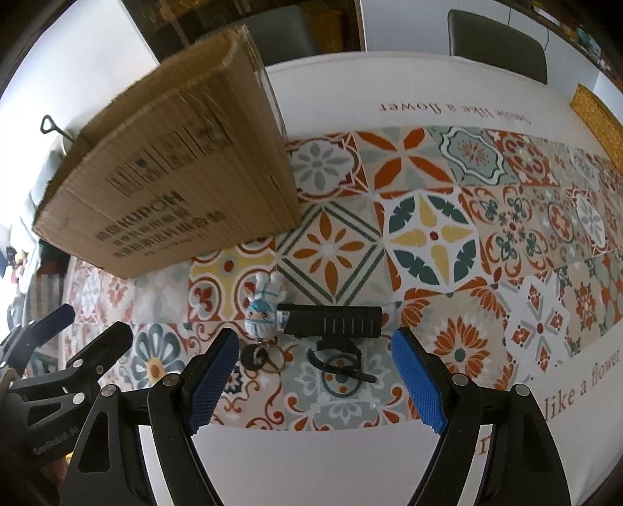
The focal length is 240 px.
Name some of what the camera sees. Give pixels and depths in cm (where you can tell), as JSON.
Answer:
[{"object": "black clip", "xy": [339, 360], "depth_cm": 16.4}, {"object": "table", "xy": [351, 459], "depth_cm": 13.6}, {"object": "woven basket", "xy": [596, 121]}, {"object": "black ribbed bar", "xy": [331, 321], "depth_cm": 15.0}]

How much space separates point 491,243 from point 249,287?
218mm

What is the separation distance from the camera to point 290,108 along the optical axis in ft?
0.940

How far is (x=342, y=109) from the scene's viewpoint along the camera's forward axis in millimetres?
265

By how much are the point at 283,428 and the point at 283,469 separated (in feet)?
0.130

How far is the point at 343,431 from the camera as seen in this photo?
0.146m

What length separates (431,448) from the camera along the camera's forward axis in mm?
127

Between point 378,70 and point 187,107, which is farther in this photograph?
point 378,70

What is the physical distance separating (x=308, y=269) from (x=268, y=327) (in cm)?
5.9

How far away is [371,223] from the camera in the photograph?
0.199m

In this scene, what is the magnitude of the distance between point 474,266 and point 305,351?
0.154 metres

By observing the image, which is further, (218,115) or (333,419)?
(333,419)

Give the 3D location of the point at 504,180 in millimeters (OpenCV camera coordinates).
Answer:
(207, -95, 189)

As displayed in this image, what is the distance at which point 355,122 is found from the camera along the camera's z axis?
25.0cm

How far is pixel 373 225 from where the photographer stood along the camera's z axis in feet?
0.650

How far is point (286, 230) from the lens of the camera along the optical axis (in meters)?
0.205

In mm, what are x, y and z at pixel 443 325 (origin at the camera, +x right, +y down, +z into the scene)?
(97, 43, 159)

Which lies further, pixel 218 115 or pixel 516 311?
pixel 516 311
